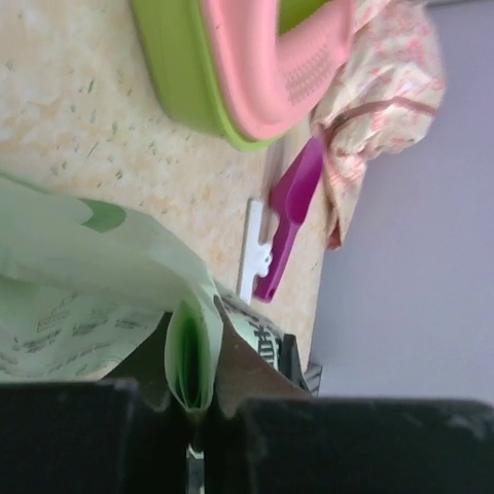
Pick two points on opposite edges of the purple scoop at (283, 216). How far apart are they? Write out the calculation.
Real size ≈ 22.4 cm
Edges: (255, 294), (312, 137)
Apparent size = √((312 - 255)² + (294 - 137)²) = 167 px
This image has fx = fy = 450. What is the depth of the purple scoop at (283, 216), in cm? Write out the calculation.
Distance from the camera = focal length × real size / apparent size = 450 × 22.4 / 167 = 60.4 cm
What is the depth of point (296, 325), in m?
0.772
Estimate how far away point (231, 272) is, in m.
0.554
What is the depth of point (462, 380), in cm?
78.1
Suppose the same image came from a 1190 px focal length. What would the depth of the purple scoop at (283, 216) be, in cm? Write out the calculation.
Distance from the camera = focal length × real size / apparent size = 1190 × 22.4 / 167 = 159.6 cm
